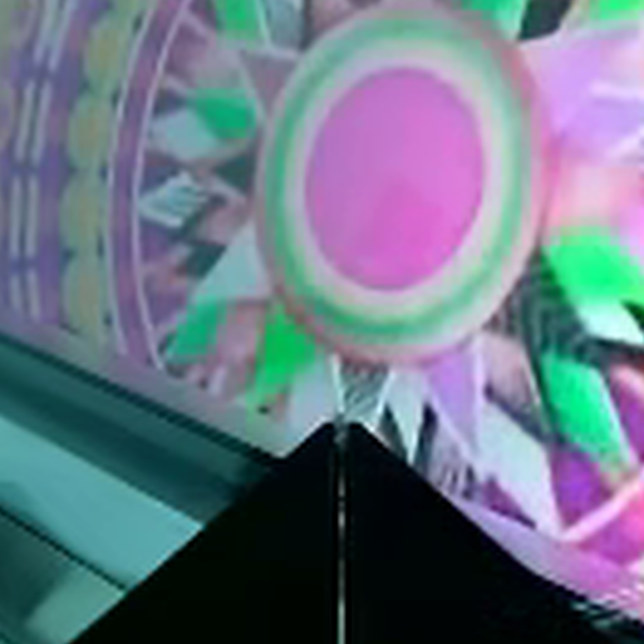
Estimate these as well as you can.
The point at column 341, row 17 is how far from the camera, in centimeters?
42.3 cm
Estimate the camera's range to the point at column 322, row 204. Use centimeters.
42.6 cm
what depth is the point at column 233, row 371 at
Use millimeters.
454 mm
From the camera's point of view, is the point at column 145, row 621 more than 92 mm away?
yes
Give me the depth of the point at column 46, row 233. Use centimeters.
54.1 cm
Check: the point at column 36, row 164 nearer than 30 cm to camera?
no
